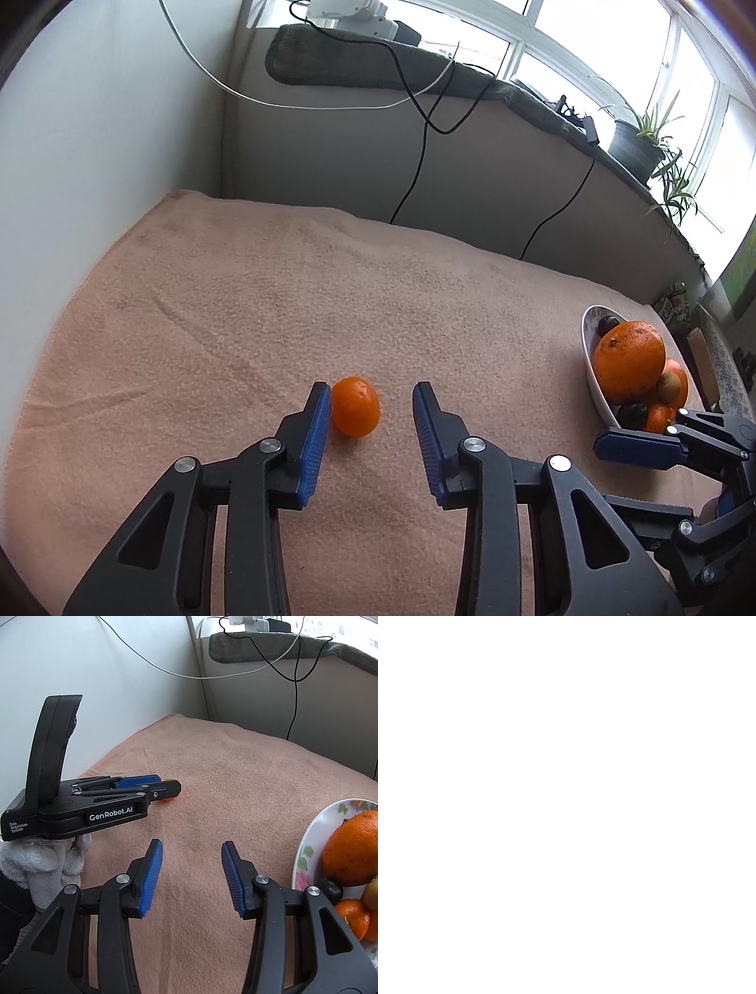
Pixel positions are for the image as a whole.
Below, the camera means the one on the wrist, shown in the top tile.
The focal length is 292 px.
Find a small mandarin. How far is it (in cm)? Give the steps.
Position in the image: (356, 407)
Edge pixels: (356, 376), (357, 440)
Apparent size = √((357 - 356)² + (440 - 376)²) = 64 px
Physical size ≈ 3.0 cm
Depth = focal length · physical size / apparent size = 292 · 3.0 / 64 = 13.7 cm
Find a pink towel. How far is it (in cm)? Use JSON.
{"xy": [284, 294], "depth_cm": 18.0}
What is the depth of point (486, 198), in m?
0.387
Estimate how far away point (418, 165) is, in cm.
35.2
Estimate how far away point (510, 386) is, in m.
0.177
